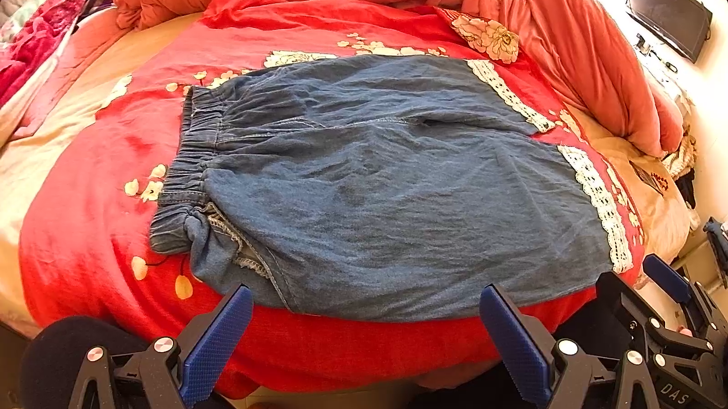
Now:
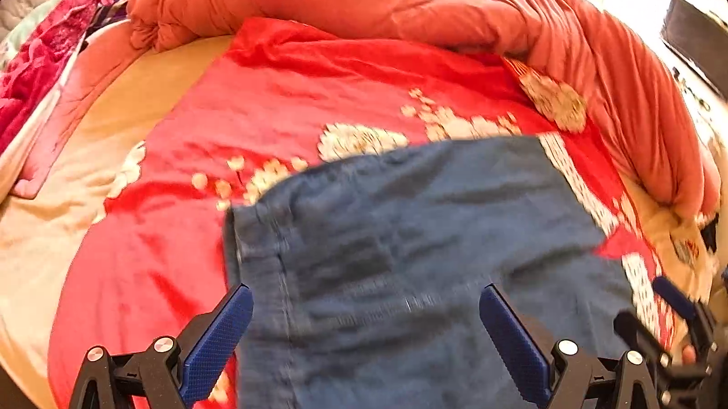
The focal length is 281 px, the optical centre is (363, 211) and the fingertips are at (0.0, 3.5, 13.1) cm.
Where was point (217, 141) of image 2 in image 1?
[187, 64]
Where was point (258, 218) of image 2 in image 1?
[210, 93]
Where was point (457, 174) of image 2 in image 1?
[376, 73]
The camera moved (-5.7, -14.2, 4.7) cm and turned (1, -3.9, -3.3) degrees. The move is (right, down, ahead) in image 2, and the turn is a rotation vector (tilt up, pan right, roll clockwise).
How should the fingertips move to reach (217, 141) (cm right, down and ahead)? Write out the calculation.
Match in image 1: (187, 64)
Lens distortion: too large to triangulate
Estimated depth ≈ 28.3 cm
Right of the camera ≈ -16.7 cm
Down from the camera ≈ -7.9 cm
Offset = (right, down, depth) - fingertips = (-16.7, -7.9, 28.3) - (0.0, 3.5, 13.1) = (-16.7, -11.4, 15.2) cm
Between the fingers? no
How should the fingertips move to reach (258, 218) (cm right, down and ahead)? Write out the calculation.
Match in image 1: (210, 93)
Lens distortion: too large to triangulate
Estimated depth ≈ 22.7 cm
Right of the camera ≈ -8.9 cm
Down from the camera ≈ 0.6 cm
Offset = (right, down, depth) - fingertips = (-8.9, 0.6, 22.7) - (0.0, 3.5, 13.1) = (-8.9, -2.9, 9.6) cm
Between the fingers? no
